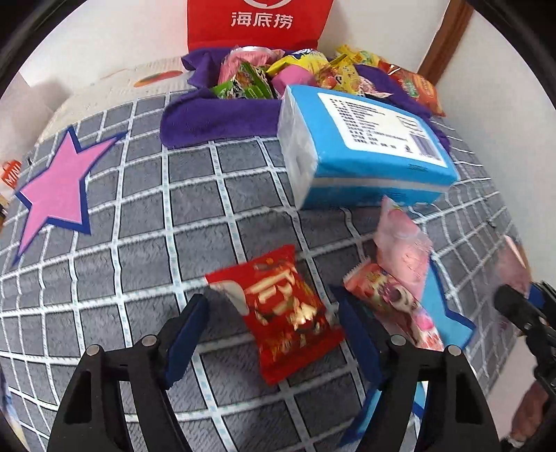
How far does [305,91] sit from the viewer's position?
0.13 m

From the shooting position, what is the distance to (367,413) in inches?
3.69

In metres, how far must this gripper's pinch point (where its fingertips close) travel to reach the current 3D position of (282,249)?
0.03

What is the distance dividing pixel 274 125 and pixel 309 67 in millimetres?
81

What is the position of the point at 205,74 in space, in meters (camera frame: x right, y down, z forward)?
(-0.075, -0.181, 0.171)

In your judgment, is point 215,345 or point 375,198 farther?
point 375,198

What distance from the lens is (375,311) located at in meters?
0.12

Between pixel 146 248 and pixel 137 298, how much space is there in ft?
0.11

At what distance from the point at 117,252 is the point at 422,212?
0.26 m

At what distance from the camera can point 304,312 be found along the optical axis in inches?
3.97

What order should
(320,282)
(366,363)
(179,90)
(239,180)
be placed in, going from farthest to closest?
(179,90) → (239,180) → (320,282) → (366,363)

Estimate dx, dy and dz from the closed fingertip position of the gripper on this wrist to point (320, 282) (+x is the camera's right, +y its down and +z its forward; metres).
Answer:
(0.029, -0.009, 0.001)

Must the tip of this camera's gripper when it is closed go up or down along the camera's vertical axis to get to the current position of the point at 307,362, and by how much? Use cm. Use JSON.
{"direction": "down", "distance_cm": 2.9}

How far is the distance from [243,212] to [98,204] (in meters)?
0.12

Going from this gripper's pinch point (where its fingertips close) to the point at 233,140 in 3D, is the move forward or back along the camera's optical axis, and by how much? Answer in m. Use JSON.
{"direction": "forward", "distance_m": 0.043}

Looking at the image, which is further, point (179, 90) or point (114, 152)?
point (179, 90)

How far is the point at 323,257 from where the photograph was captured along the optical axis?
14.0 centimetres

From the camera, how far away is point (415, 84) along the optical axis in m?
0.28

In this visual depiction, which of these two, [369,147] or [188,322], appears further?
[369,147]

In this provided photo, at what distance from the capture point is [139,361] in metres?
0.06

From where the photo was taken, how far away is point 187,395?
89 millimetres

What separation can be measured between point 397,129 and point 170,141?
0.19 meters

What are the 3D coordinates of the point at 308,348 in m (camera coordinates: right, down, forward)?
(0.018, 0.056, 0.100)

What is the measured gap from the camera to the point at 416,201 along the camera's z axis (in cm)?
17.0

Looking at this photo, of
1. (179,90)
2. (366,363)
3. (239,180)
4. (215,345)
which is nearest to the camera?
(366,363)

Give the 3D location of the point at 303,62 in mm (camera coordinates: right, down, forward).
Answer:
(30, -183, 160)

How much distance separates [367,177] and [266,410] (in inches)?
6.02
